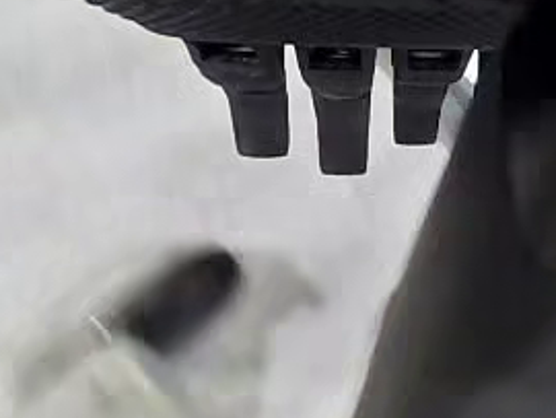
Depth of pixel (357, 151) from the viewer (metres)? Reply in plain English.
Measured from the camera, pixel (357, 151) is 0.161 m away.
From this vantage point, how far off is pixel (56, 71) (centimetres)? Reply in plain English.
Looking through the camera, pixel (56, 71) is about 68.6 cm away.
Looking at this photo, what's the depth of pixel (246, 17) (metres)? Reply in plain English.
Relative to the camera, pixel (246, 17) sits at a depth of 0.083 m.
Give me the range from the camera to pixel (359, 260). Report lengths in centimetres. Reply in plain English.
Pixel (359, 260) appears at a camera distance of 64.1 cm.
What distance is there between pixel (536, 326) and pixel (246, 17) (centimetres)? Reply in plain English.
Straight-line distance, pixel (536, 326) to pixel (246, 17): 5.6 cm.
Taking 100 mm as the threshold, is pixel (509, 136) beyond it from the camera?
No.
